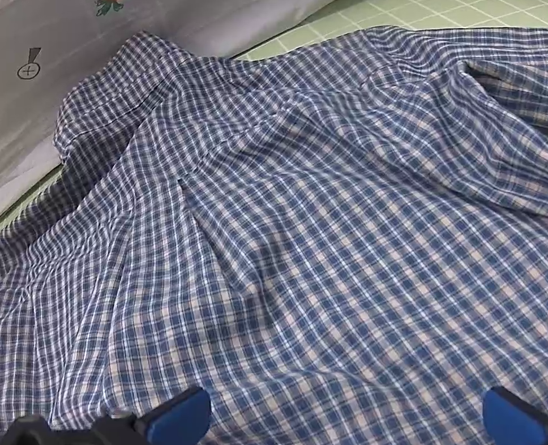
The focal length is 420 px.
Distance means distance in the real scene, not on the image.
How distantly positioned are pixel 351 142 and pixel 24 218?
0.331m

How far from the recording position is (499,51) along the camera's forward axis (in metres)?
0.295

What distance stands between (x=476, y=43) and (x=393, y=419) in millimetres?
313

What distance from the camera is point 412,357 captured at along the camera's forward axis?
18.4 centimetres

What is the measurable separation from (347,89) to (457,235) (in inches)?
6.88

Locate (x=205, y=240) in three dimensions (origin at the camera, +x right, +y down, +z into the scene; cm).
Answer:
(-4.6, 1.1, 27.6)

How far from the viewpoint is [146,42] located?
1.382 feet

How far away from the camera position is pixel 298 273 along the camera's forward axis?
245 mm

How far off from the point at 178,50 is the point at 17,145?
9.27 inches

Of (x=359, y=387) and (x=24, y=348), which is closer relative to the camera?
(x=359, y=387)

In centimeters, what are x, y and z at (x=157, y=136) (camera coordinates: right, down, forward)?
(-10.9, -8.1, 37.7)

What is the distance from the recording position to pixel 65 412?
9.29 inches

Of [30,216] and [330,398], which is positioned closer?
[330,398]

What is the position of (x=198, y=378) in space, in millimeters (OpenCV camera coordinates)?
(-41, 79, 205)

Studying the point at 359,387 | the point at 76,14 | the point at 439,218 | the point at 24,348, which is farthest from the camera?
the point at 76,14

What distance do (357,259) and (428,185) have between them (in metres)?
0.061

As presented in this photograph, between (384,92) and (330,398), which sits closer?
(330,398)

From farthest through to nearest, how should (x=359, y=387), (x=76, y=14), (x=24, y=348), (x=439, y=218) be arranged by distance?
(x=76, y=14) > (x=24, y=348) > (x=439, y=218) > (x=359, y=387)

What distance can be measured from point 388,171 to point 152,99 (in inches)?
10.89

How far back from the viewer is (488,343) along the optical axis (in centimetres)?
17.3

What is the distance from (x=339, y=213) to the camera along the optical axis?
25.6cm

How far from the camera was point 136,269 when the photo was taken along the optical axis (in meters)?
0.278

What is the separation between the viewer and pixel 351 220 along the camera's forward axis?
25.0cm
